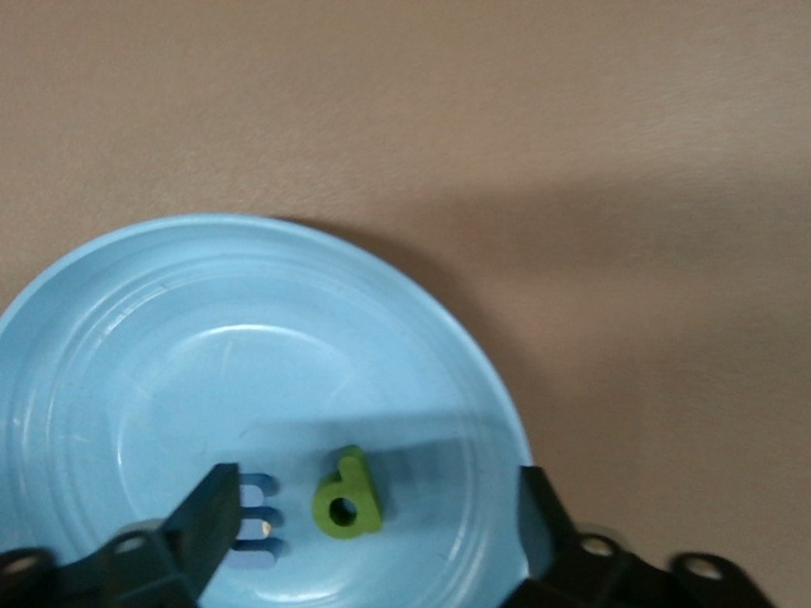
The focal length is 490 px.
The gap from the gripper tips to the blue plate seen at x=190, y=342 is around 0.09 m.
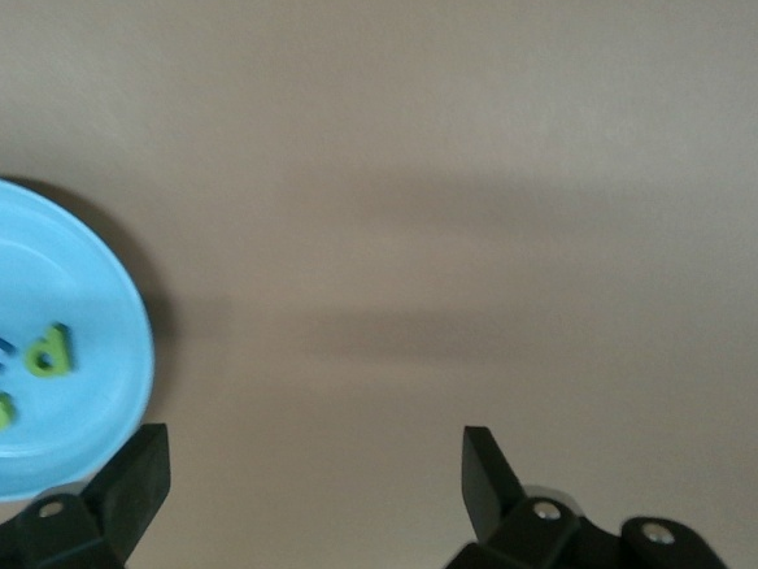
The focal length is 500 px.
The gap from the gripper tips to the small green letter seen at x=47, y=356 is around 0.23 m.
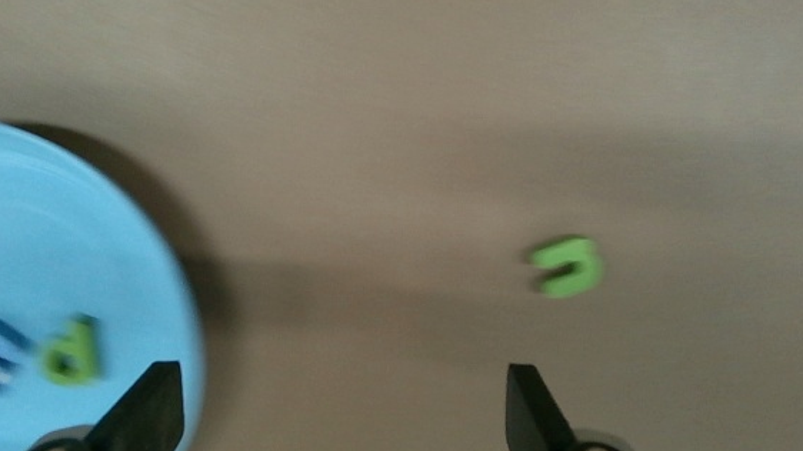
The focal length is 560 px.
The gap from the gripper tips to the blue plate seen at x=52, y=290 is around 0.17 m.
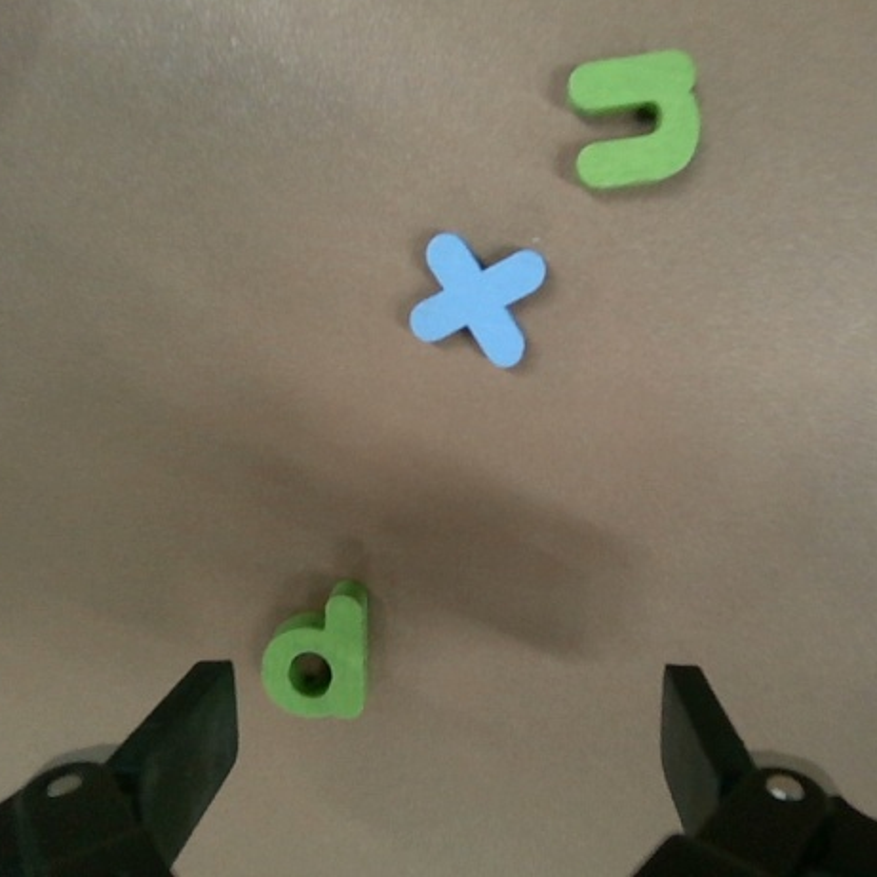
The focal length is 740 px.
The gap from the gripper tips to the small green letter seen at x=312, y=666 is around 0.04 m.
